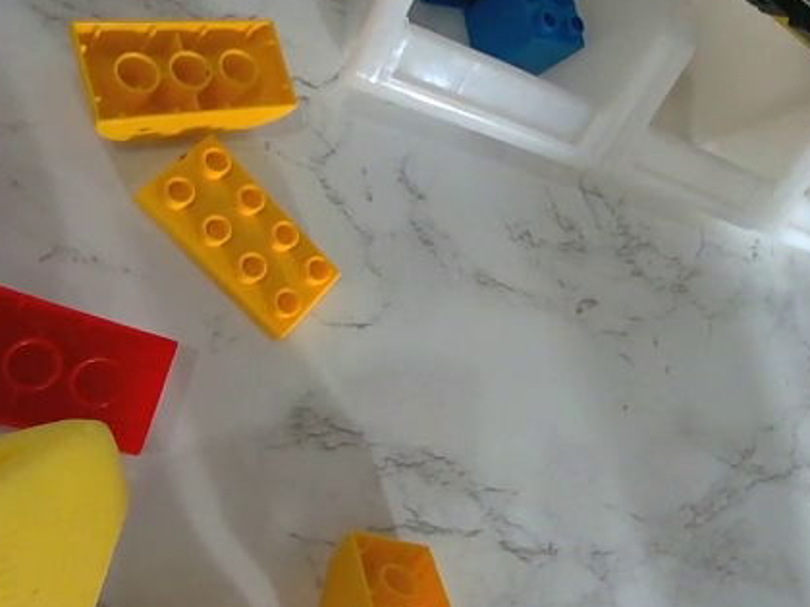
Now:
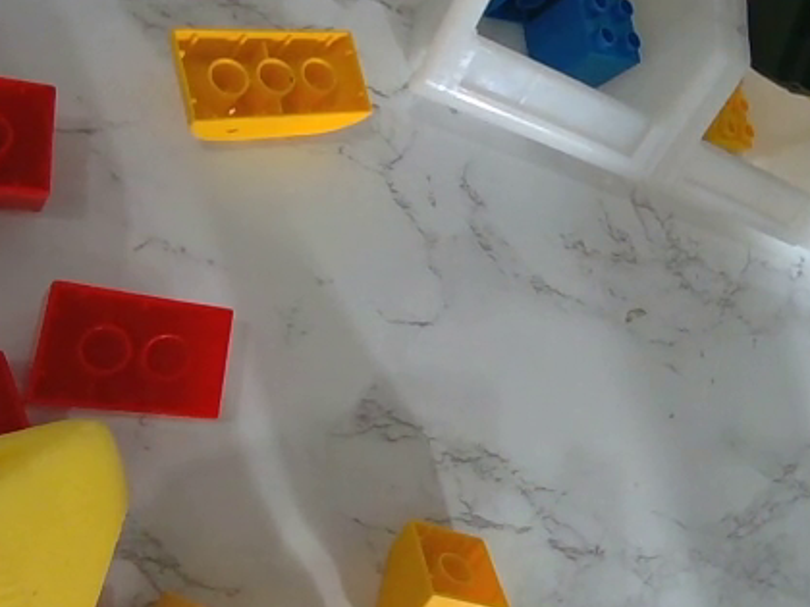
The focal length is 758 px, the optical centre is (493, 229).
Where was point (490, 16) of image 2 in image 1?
[426, 2]
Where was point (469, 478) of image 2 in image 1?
[414, 484]
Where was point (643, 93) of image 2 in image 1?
[587, 79]
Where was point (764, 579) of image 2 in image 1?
[723, 566]
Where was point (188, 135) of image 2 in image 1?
[94, 136]
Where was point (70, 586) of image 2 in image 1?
on the gripper
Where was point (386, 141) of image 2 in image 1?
[317, 135]
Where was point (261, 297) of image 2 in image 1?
[183, 306]
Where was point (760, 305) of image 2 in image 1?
[715, 289]
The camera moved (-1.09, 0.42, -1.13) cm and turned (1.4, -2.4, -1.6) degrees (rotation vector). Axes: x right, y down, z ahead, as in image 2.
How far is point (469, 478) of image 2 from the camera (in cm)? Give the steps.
In image 1: (414, 484)
Lens distortion: small
Corrected for the turn = (414, 484) rotated by (-1.4, 2.4, 1.6) degrees = (438, 502)
Shift in x = 438 - 469 = -31 px
Pixels from centre = 438 - 493 = -55 px
Depth = (focal length * move right - pixels from centre * move ahead) / shift = (758 * (-1.09) - (-55) * (-1.13)) / (-31) = (-826.22 - 62.15) / (-31) = -888.37 / (-31) = 28.7 cm
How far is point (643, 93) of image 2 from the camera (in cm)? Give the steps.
In image 1: (587, 79)
Lens distortion: small
Corrected for the turn = (587, 79) rotated by (-1.4, 2.4, 1.6) degrees = (623, 100)
Shift in x = 623 - 643 = -20 px
Pixels from centre = 623 - 493 = 130 px
Depth = (focal length * move right - pixels from centre * move ahead) / shift = (758 * (-1.09) - 130 * (-1.13)) / (-20) = (-826.22 - (-146.9)) / (-20) = -679.32 / (-20) = 34.0 cm
